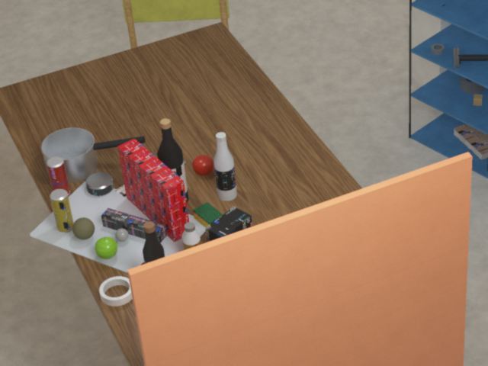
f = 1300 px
### Depth reading at the box at pixel x=130, y=223?
(1) 3.87 meters
(2) 2.37 meters
(1) 3.87 meters

### In terms of distance to the camera, which is greater: the spot at pixel x=220, y=258 or the spot at pixel x=130, y=160?
(1) the spot at pixel x=220, y=258
(2) the spot at pixel x=130, y=160
(2) the spot at pixel x=130, y=160

### What's the range from the camera to the sponge at pixel x=206, y=214?
(1) 3.90 meters
(2) 5.47 meters
(1) 3.90 meters

### how far away is the box at pixel x=130, y=223 from the can at pixel x=58, y=174
(1) 0.30 meters
(2) 0.45 meters
(1) 0.30 meters

